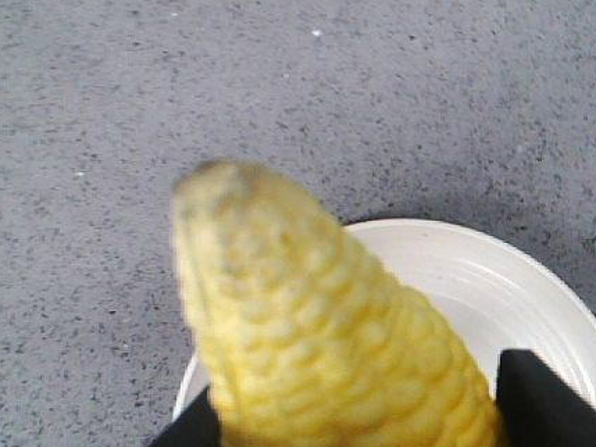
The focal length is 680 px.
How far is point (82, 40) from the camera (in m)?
0.358
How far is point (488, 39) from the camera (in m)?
0.352
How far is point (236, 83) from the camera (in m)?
0.351
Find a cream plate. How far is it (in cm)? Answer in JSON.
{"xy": [500, 299], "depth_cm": 31.2}
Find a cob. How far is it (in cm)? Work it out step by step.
Position in the image: (366, 443)
Endpoints: (218, 415), (465, 348)
Size in the image = √((465 − 218)² + (415 − 348)²) = 256 px
Real size ≈ 3.6 cm
Depth = focal length × real size / size in the image = 680 × 3.6 / 256 = 9.6 cm
